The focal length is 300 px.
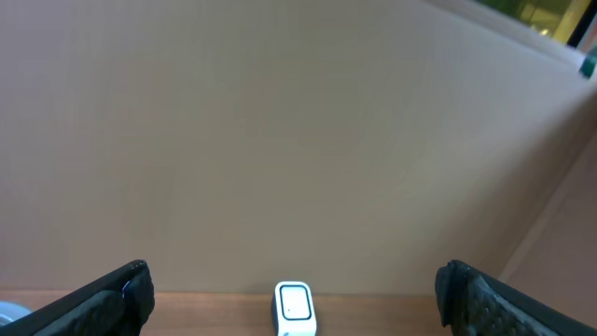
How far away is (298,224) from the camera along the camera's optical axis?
72.6cm

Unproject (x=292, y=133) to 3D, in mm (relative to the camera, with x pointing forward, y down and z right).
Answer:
(618, -73, -15)

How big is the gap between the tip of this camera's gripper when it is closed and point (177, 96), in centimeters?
51.7

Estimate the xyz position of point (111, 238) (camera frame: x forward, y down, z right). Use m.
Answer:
(0.626, 0.145, -0.392)

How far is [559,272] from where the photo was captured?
848mm

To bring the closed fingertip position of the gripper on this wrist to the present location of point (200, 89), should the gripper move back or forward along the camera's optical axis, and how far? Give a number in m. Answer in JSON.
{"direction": "forward", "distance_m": 0.445}

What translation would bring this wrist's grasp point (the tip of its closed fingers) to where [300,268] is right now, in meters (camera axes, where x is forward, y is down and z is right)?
(0.696, 0.226, 0.004)

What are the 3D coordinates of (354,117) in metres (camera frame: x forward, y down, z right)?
(0.635, -0.108, 0.114)

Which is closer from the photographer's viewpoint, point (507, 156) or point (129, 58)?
point (129, 58)

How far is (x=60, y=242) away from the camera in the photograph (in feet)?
1.979

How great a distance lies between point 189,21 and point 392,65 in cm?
38.3

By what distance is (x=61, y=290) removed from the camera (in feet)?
2.139

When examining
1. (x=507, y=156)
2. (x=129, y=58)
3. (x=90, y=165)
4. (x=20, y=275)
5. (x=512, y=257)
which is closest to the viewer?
(x=129, y=58)

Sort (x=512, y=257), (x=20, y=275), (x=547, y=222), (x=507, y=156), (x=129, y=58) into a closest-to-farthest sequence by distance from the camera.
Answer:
1. (x=129, y=58)
2. (x=20, y=275)
3. (x=507, y=156)
4. (x=547, y=222)
5. (x=512, y=257)

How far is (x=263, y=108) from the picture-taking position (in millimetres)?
582

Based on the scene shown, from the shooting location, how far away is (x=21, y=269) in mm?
609

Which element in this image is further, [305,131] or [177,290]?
[177,290]

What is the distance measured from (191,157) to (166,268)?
287mm

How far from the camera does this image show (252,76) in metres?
0.552

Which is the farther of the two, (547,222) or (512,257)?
(512,257)

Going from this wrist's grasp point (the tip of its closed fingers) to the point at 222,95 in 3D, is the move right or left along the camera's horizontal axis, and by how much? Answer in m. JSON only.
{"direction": "left", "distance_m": 0.140}

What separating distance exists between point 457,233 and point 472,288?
908 millimetres

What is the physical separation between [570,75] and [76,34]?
40.29 inches

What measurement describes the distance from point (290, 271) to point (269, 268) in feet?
0.194

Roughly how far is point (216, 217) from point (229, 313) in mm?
243

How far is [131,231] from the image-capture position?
0.631 meters

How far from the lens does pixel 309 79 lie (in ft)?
1.896
